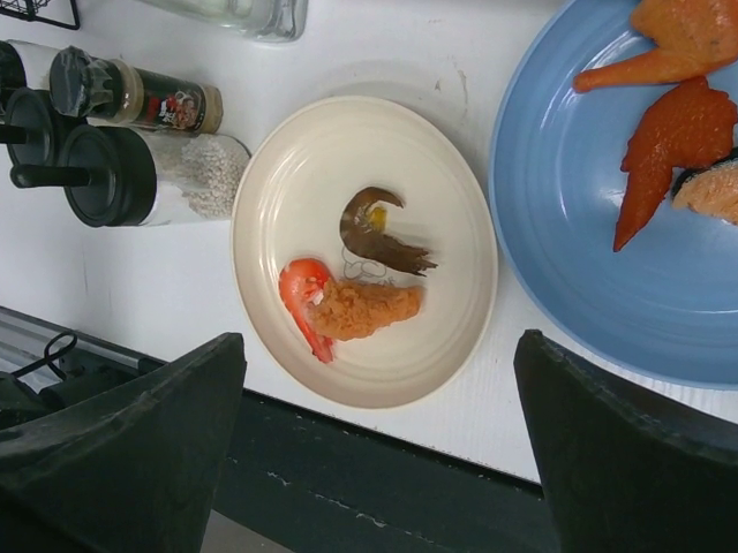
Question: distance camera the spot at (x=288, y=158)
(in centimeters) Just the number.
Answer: 34.1

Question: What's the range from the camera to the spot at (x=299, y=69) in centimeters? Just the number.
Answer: 34.4

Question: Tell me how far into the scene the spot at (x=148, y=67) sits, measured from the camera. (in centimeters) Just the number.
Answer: 42.2

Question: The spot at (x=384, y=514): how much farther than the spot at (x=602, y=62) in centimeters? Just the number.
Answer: 12.8

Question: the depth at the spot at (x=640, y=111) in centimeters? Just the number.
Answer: 23.7

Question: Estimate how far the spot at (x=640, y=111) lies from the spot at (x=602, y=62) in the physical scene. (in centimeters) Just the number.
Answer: 3.0

